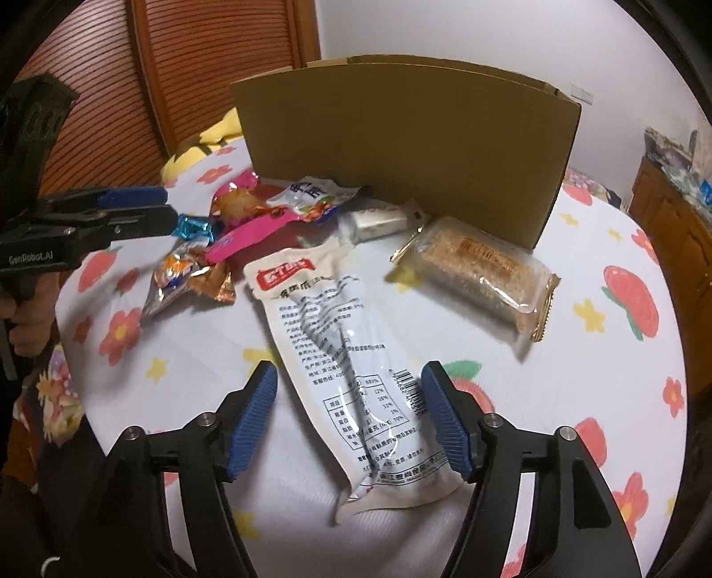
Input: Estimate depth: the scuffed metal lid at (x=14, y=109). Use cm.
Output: not in view
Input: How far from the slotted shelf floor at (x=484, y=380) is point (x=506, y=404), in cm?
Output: not found
Input: Do you see a long white packet anywhere? Write 1 for yes and 0 for no.
Output: 1
